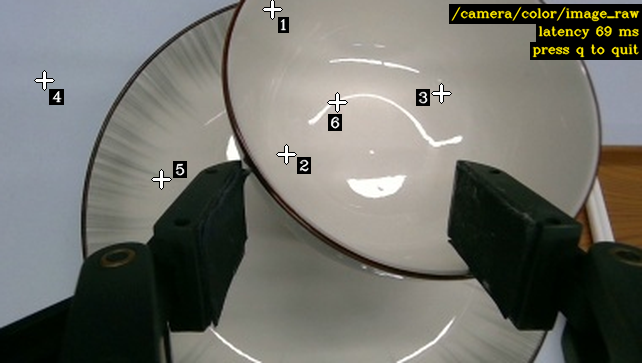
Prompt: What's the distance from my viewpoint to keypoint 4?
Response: The photo places keypoint 4 at a depth of 15.9 centimeters.

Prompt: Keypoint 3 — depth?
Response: The distance between the camera and keypoint 3 comes out to 16.0 centimeters.

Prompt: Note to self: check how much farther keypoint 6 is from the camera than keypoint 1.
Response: The offset in depth of keypoint 6 relative to keypoint 1 is 4.9 centimeters.

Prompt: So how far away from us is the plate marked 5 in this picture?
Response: The plate marked 5 lies at roughly 14.6 centimeters from the camera.

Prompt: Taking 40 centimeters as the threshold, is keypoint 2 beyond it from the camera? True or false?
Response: false

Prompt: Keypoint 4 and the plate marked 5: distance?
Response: The vector from keypoint 4 to the plate marked 5 has a length of 7.2 centimeters.

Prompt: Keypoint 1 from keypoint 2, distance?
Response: The segment joining keypoint 1 and keypoint 2 has a length of 6.0 centimeters.

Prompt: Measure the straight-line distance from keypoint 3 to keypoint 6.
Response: Between keypoint 3 and keypoint 6, the distance is 4.6 centimeters.

